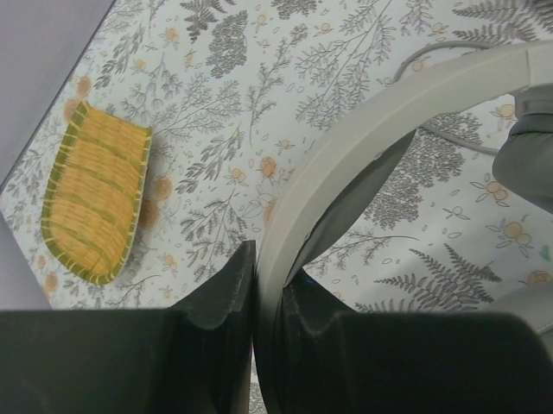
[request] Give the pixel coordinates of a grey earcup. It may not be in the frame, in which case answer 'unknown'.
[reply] <528, 165>
